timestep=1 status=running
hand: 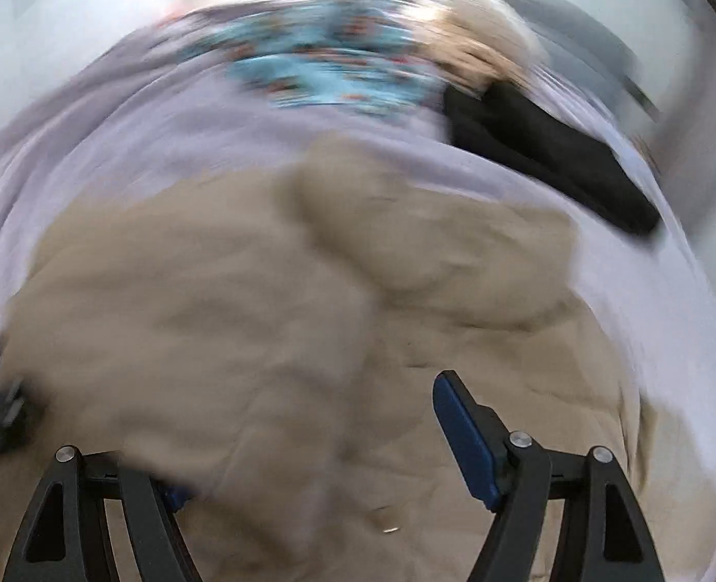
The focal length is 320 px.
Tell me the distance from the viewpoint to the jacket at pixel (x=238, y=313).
140mm
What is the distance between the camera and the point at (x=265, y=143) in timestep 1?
259mm
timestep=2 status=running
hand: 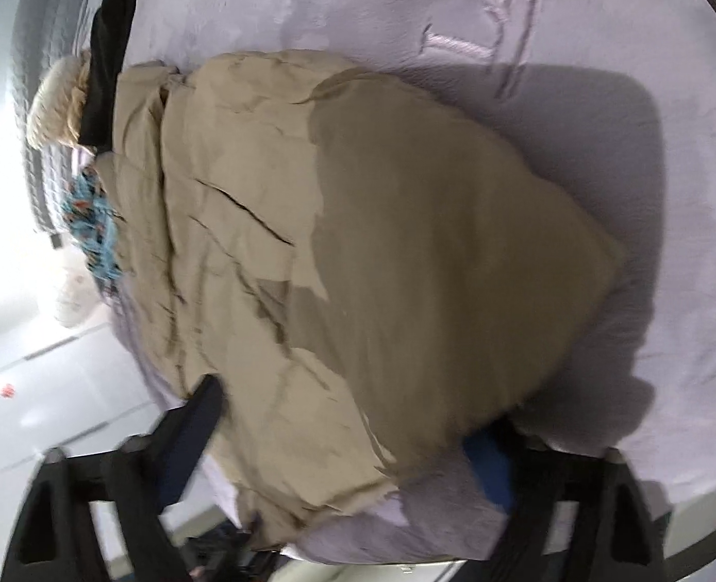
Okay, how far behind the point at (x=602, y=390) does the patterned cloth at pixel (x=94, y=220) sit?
612mm
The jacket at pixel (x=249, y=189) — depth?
156mm
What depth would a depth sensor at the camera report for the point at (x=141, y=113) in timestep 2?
237mm
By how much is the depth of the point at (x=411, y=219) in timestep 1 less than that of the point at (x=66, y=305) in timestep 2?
1164mm
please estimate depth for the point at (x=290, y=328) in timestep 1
145mm
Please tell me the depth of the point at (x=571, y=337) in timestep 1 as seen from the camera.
178mm
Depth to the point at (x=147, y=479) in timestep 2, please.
61mm
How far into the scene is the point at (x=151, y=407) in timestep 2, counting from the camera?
1515mm
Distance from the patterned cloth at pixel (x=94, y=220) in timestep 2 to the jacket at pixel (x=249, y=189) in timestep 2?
904mm
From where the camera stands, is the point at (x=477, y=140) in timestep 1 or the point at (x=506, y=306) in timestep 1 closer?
the point at (x=506, y=306) in timestep 1
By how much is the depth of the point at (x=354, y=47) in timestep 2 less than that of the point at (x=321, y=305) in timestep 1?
53mm
